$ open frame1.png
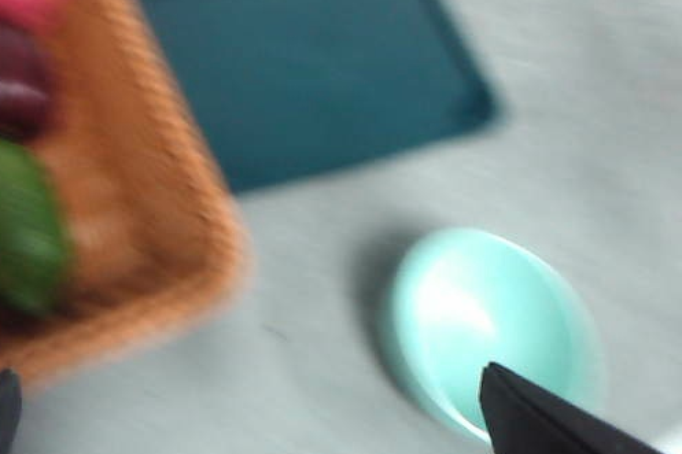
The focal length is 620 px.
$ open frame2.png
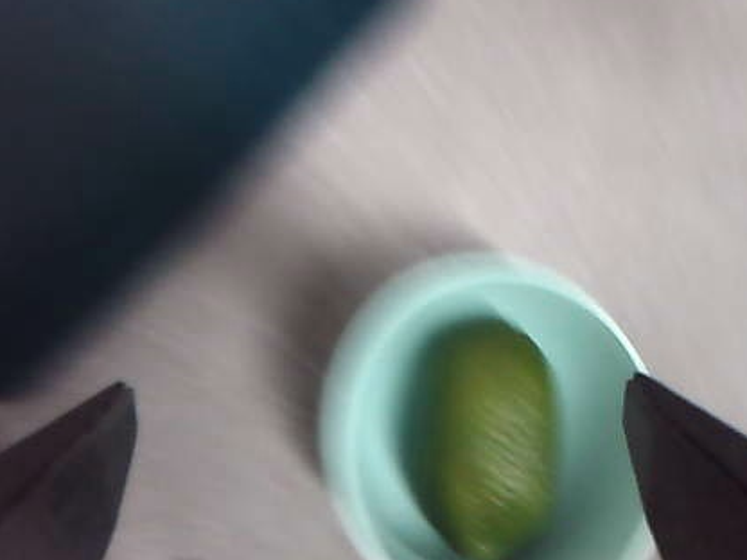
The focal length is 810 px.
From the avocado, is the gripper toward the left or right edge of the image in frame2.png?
left
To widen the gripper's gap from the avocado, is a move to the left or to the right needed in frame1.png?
right
